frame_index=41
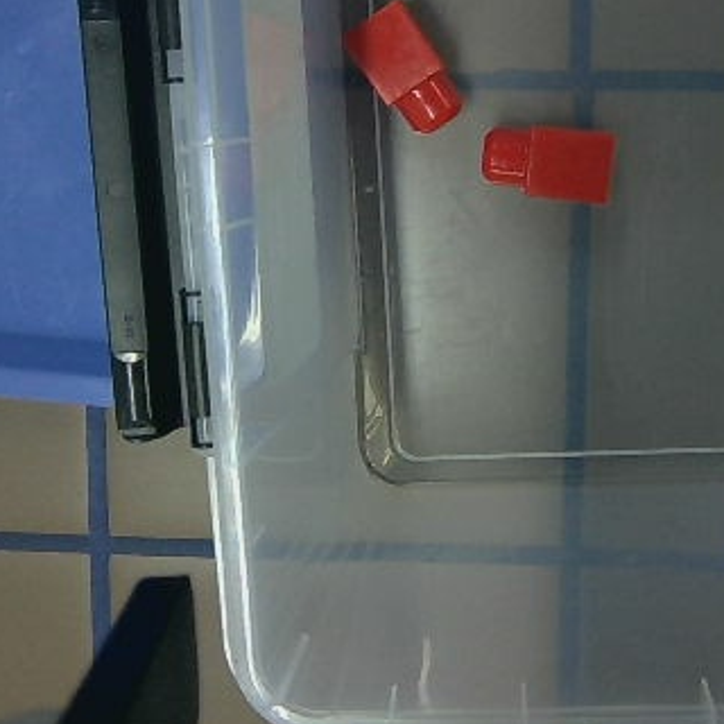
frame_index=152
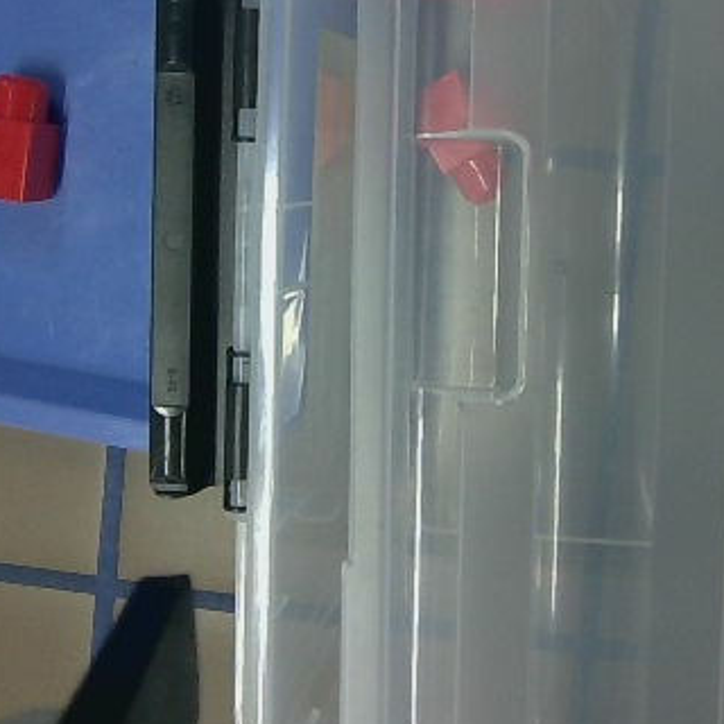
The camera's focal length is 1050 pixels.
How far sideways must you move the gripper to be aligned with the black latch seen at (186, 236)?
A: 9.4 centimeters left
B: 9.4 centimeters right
A

